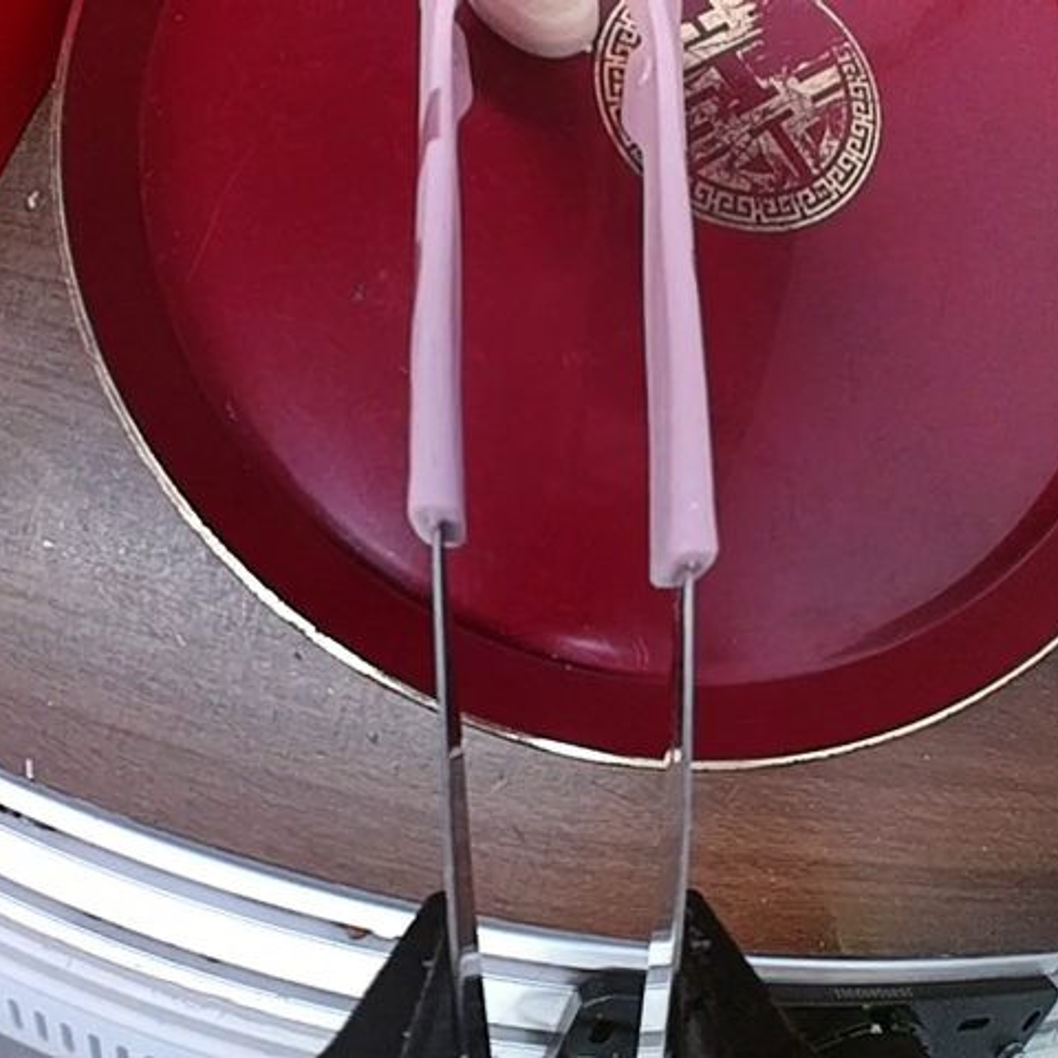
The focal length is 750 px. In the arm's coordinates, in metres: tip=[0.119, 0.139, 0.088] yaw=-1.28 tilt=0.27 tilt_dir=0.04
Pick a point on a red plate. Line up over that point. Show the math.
Red plate: pixel (966, 203)
Where the gripper would land: (546, 751)
Error right in the picture ≈ 0.110 m
Error up in the picture ≈ 0.121 m
Picture right, in the arm's axes = (cos(yaw), sin(yaw)) = (cos(-1.28), sin(-1.28)) = (0.287, -0.958)
Picture up, in the arm's axes = (-sin(yaw), cos(yaw)) = (0.958, 0.287)
Move = error right * picture right + error up * picture up = 0.110 * (0.287, -0.958) + 0.121 * (0.958, 0.287) = (0.147, -0.071) m
Goal = tip + move = (0.119, 0.139) + (0.147, -0.071) = (0.266, 0.068) m
Length of the move = sqrt(0.147^2 + (-0.071)^2) = 0.163 m
Already lined up (within 0.02 m)? 0.163 >= 0.02, so no
